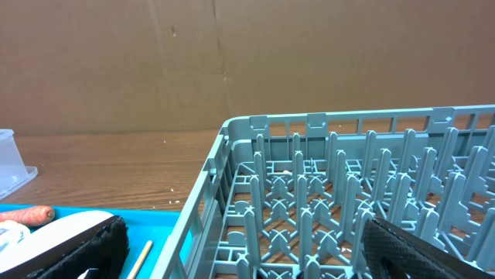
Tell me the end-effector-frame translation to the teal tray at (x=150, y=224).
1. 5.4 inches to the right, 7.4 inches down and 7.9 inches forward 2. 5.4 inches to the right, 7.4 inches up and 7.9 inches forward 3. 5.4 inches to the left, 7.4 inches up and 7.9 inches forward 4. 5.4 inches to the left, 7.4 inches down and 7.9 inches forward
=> 4
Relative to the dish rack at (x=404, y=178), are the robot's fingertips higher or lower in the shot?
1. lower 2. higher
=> 1
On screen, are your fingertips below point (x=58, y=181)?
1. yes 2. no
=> 1
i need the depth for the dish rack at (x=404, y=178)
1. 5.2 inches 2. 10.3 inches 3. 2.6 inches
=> 2
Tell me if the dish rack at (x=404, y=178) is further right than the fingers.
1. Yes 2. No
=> 1
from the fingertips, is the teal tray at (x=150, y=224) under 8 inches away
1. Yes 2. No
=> 2
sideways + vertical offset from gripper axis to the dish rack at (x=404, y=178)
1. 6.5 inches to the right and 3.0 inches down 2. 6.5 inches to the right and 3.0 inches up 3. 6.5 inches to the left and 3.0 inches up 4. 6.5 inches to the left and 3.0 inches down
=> 1
